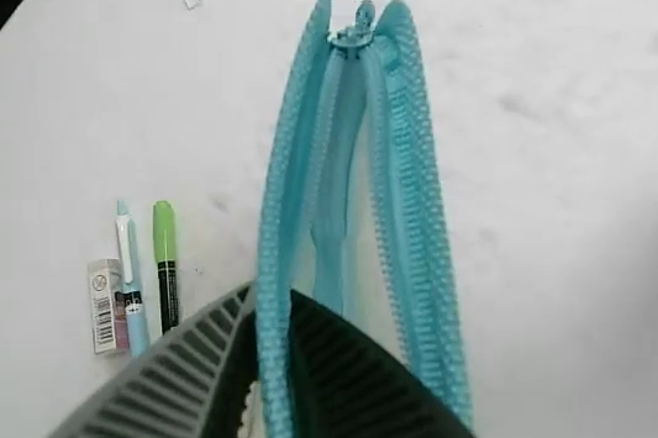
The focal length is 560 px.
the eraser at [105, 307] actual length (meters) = 0.06
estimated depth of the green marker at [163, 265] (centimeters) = 35
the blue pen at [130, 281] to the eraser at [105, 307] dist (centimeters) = 2
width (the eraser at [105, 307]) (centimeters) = 2
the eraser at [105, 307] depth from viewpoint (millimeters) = 353
